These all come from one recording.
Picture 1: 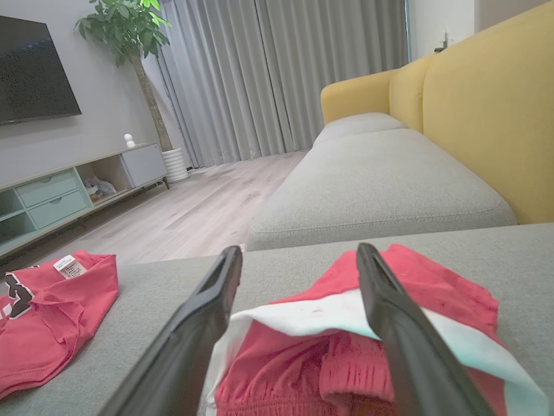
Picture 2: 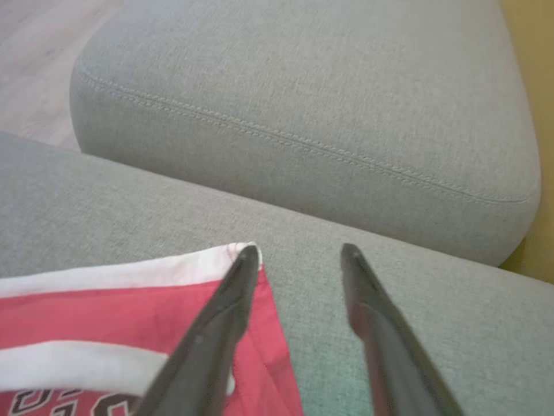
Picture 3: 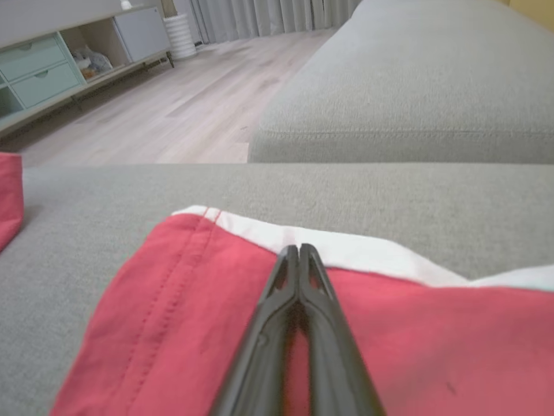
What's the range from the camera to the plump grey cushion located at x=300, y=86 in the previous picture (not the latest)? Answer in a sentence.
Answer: It's about 29.9 cm away.
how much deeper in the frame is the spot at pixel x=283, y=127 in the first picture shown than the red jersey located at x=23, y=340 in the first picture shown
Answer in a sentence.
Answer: The spot at pixel x=283, y=127 in the first picture shown is 342.3 cm farther back.
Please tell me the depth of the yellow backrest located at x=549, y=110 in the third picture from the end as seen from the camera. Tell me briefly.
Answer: Around 45.1 cm.
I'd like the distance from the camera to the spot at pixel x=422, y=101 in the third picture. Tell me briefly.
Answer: Roughly 36.5 cm.
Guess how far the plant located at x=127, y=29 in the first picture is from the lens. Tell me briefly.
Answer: 290.6 cm.
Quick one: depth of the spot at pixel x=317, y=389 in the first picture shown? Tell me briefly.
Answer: 15.9 cm or so.
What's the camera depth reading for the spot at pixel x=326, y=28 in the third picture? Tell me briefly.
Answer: 309.5 cm from the camera.
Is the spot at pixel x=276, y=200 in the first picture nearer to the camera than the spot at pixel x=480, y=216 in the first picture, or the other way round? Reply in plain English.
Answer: Should be the spot at pixel x=480, y=216 in the first picture.
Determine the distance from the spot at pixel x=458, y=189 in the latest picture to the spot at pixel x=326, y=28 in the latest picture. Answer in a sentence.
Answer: That's roughly 348.8 cm.
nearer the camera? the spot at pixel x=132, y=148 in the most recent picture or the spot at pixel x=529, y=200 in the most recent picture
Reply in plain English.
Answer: The spot at pixel x=529, y=200 in the most recent picture, I think.
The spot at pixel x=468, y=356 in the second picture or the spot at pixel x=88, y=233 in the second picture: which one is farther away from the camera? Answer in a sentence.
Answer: The spot at pixel x=88, y=233 in the second picture, it's more distant.
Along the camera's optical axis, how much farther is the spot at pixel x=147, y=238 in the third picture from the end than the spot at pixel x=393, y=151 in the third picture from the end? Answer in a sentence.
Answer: Depth difference is 85.7 cm.
